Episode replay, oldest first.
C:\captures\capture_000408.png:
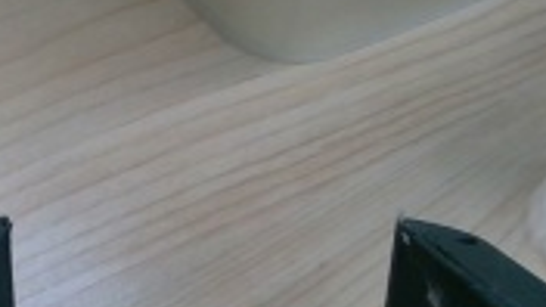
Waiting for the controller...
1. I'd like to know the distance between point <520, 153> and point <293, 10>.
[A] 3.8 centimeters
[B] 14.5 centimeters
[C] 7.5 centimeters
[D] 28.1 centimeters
C
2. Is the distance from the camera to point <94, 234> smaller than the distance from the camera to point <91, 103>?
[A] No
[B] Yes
B
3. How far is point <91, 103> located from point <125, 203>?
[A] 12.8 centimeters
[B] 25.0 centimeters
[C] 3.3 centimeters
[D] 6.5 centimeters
C
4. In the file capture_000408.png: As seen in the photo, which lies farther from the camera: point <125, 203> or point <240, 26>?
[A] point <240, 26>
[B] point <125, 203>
A
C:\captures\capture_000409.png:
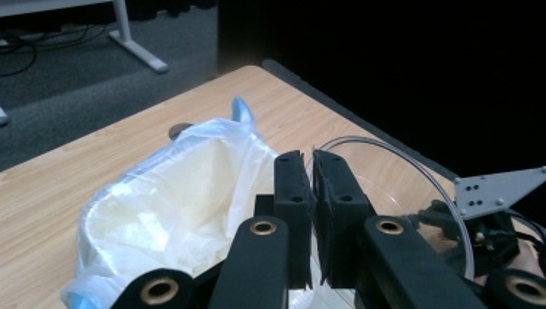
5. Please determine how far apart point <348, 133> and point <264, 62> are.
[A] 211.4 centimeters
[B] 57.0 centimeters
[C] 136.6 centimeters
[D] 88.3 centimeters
D
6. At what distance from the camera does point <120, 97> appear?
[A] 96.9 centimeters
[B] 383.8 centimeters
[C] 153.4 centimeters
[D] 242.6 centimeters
C
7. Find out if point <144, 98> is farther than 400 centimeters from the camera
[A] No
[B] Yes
A
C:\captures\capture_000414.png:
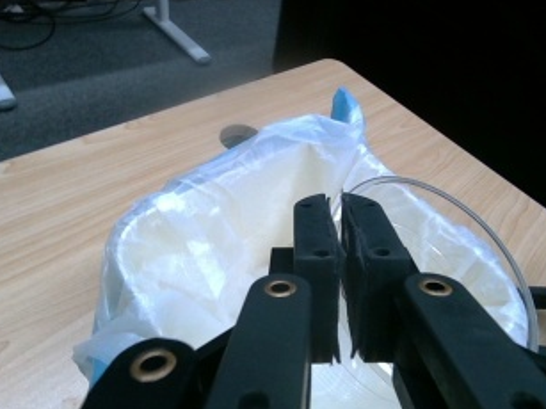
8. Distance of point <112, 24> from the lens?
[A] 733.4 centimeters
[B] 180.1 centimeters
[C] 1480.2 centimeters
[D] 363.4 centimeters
B
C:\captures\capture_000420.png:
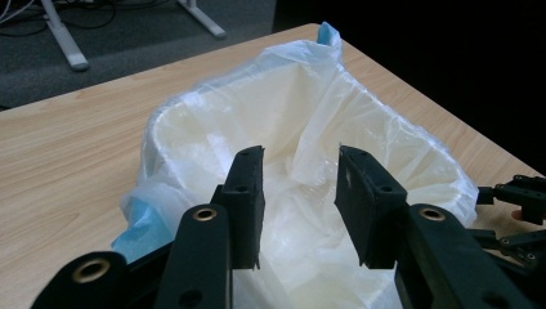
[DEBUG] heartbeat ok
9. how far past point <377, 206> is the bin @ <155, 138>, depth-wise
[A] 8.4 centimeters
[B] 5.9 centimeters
A
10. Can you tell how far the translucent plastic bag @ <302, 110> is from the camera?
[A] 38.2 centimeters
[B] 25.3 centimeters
B
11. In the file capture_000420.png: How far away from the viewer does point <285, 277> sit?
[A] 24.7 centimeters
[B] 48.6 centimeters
A
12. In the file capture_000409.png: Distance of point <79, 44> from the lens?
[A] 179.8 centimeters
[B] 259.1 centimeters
A
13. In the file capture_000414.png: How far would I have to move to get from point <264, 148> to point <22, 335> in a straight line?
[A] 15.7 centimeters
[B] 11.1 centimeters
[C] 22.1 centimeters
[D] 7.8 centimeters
C
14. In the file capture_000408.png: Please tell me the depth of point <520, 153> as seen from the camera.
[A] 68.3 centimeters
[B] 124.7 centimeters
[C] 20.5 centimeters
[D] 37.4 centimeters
C
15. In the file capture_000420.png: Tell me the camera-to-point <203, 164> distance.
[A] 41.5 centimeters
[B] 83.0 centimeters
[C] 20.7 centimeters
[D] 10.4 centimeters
C
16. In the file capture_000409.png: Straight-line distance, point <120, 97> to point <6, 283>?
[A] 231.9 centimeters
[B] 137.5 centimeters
B
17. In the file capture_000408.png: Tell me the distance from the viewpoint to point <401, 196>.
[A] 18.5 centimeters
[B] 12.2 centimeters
A
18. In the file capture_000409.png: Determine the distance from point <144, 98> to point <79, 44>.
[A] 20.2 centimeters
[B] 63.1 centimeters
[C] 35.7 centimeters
B
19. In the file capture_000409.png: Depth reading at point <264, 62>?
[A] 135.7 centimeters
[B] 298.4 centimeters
A
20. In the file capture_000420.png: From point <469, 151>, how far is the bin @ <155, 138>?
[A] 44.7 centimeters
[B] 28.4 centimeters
A
